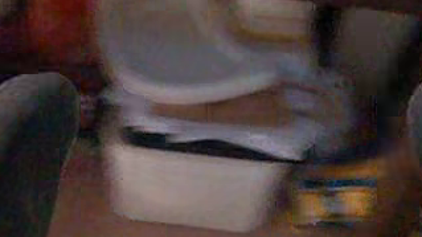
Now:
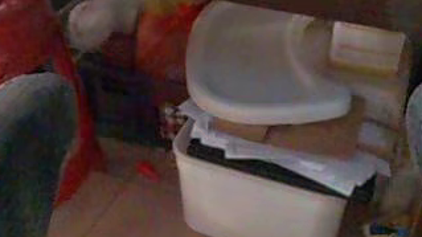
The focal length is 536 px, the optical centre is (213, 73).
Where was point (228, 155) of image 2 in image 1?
[177, 139]
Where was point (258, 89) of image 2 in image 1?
[188, 67]
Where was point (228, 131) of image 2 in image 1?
[169, 115]
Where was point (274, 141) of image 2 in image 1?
[216, 118]
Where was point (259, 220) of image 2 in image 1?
[202, 196]
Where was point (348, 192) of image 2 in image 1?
[294, 157]
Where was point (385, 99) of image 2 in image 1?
[302, 64]
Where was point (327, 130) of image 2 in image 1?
[261, 100]
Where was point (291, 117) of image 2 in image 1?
[228, 92]
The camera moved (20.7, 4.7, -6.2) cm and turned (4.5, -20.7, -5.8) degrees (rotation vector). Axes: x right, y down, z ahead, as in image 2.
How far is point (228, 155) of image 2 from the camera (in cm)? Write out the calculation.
Match in image 1: (177, 139)
Lens distortion: small
Without the rotation = (177, 139) rotated by (-4.5, 20.7, 5.8) degrees = (367, 192)
Parallax in x = 367 - 228 = 139 px
Pixels from centre = 367 - 213 = 154 px
Depth = (focal length · move right - pixels from centre · move ahead) / parallax = (536 · 20.7 - 154 · (-6.2)) / 139 = (11095.2 - (-954.8)) / 139 = 12050 / 139 = 86.7 cm
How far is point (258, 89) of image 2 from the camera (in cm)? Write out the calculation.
Match in image 1: (188, 67)
Lens distortion: small
Without the rotation = (188, 67) rotated by (-4.5, 20.7, 5.8) degrees = (386, 118)
Parallax in x = 386 - 258 = 128 px
Pixels from centre = 386 - 213 = 173 px
Depth = (focal length · move right - pixels from centre · move ahead) / parallax = (536 · 20.7 - 173 · (-6.2)) / 128 = (11095.2 - (-1072.6)) / 128 = 12167.8 / 128 = 95.1 cm
